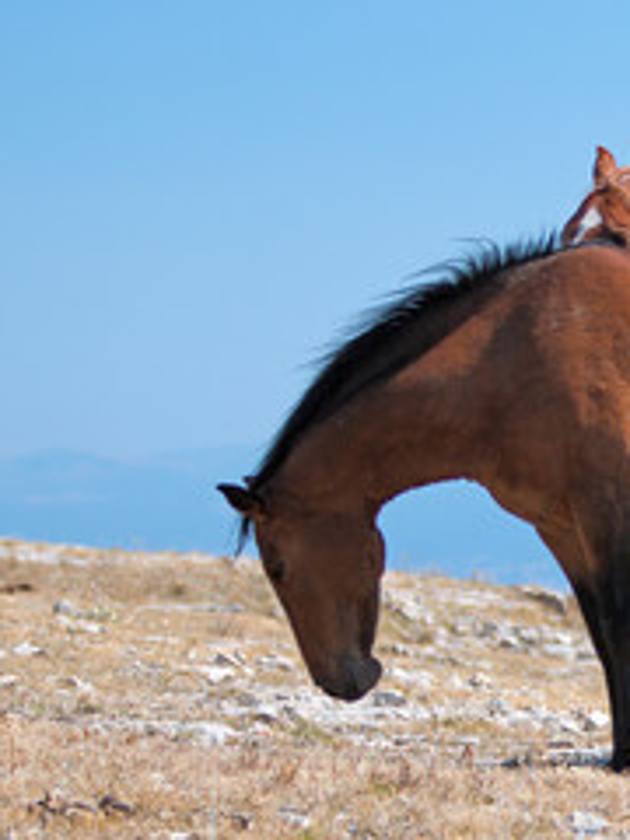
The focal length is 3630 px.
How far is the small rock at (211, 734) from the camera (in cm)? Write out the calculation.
Edges: (186, 733), (240, 733)
True size ≈ 28.6 cm
Size in the image = 240 - 186 = 54 px
Depth = focal length * true size / size in the image = 3630 * 28.6 / 54 = 1922.6 cm
